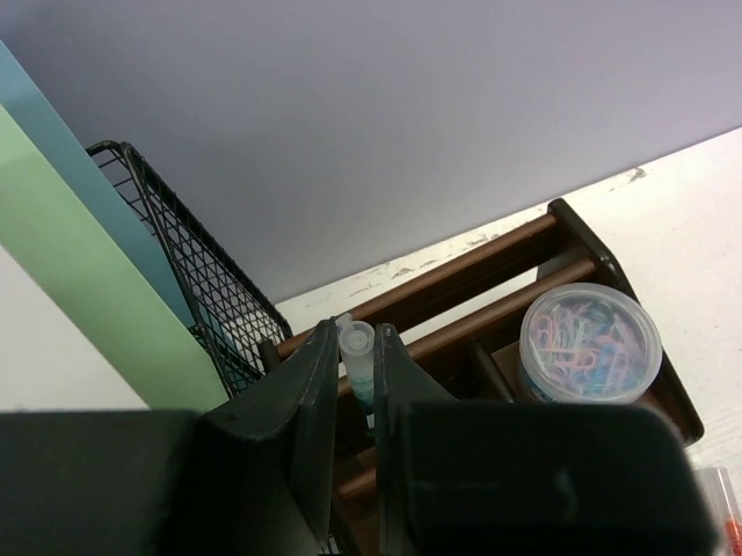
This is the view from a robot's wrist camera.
Q: Left or right of the gripper: the dark-brown organiser tray seen at (558, 243)? Answer in a sentence.
A: For the dark-brown organiser tray seen at (558, 243), it's right.
Q: Along the approach direction, how far is the dark-brown organiser tray seen at (558, 243) past the fingertips? Tell me briefly.
A: 9.3 centimeters along the approach axis.
Q: Please estimate the fingertips' distance from the orange highlighter seen at (714, 483). Answer in a sentence.
A: I'd put it at 27.6 centimeters.
